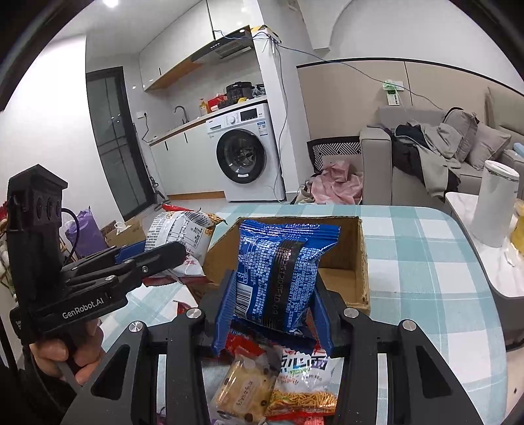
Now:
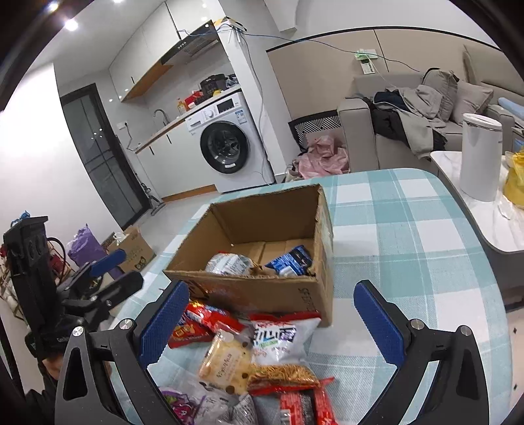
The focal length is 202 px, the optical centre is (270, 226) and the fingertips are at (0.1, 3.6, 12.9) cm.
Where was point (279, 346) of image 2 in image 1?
[311, 374]
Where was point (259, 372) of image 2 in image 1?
[287, 399]
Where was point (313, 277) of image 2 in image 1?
[366, 304]
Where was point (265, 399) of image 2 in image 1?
[280, 423]
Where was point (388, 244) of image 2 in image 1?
[408, 282]
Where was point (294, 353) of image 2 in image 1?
[325, 381]
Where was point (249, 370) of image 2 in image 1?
[269, 397]
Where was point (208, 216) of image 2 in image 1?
[235, 228]
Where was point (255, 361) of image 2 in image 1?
[280, 388]
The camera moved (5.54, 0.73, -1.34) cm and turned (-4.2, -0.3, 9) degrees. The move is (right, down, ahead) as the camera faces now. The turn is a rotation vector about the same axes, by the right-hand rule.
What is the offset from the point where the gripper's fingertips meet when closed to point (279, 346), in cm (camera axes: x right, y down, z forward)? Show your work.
In image 1: (311, 374)
Lens distortion: too large to triangulate
Depth by eye ≈ 18.2 cm
Right of the camera ≈ 0.9 cm
Down from the camera ≈ 12.5 cm
From the fingertips = (right, down, depth) - fingertips = (0.9, 12.5, 18.2) - (0.1, 3.6, 12.9) = (0.8, 8.9, 5.3) cm
Is that point where the fingertips would close? no
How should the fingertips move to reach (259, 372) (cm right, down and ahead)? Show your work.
In image 1: (287, 399)
Lens distortion: too large to triangulate
Depth by eye ≈ 17.1 cm
Right of the camera ≈ -1.2 cm
Down from the camera ≈ 15.4 cm
From the fingertips = (right, down, depth) - fingertips = (-1.2, 15.4, 17.1) - (0.1, 3.6, 12.9) = (-1.3, 11.8, 4.2) cm
Is that point where the fingertips would close? no
